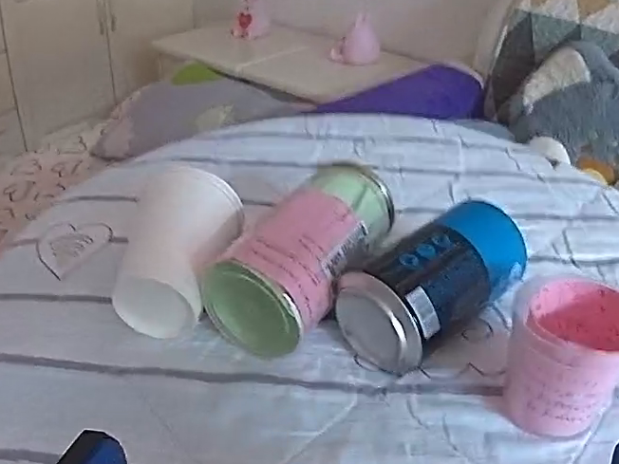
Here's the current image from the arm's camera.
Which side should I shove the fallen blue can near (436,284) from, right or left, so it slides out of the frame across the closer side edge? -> left
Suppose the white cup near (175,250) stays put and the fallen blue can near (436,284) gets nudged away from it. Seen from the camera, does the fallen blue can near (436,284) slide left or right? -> right
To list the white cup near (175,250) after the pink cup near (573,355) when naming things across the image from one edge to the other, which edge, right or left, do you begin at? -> right
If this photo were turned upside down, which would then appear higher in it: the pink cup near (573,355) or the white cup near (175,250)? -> the pink cup
